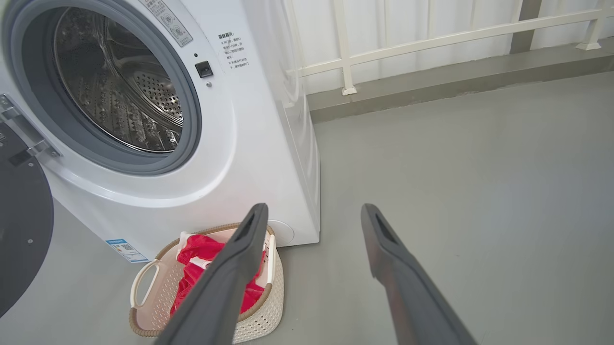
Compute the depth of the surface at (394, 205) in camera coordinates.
0.636 m.
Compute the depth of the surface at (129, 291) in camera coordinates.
0.628 m.
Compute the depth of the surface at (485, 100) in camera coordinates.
0.943 m.
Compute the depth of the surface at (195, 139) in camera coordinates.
0.423 m.
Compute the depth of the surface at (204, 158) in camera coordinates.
0.450 m.
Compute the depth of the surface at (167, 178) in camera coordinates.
0.486 m.
